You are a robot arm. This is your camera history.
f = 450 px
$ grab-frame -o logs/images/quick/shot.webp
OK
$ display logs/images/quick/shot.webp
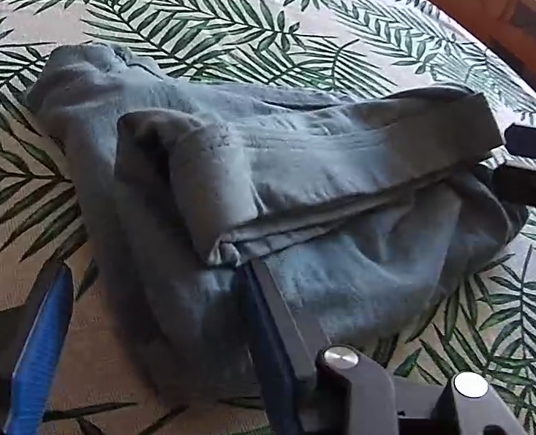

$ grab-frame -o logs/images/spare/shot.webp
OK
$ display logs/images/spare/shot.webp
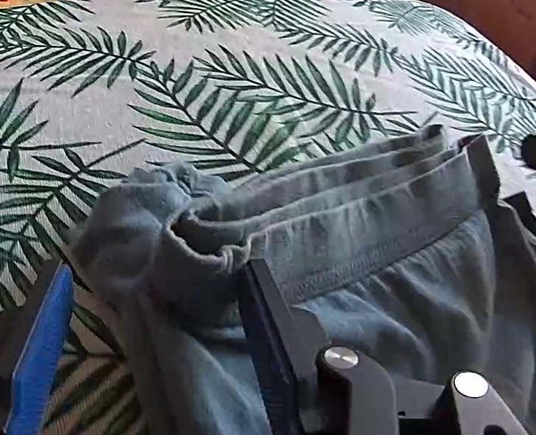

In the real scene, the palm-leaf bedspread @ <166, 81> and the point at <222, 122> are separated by 43 mm, point to point.
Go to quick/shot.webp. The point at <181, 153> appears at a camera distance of 123 mm.
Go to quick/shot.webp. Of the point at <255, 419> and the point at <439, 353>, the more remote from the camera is the point at <439, 353>.
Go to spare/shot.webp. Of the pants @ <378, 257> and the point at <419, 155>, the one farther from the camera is the point at <419, 155>.
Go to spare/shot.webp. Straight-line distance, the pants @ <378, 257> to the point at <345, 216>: 22 mm.
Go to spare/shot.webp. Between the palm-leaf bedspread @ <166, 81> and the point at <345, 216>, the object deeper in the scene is the palm-leaf bedspread @ <166, 81>.
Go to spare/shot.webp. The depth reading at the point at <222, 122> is 225 mm.
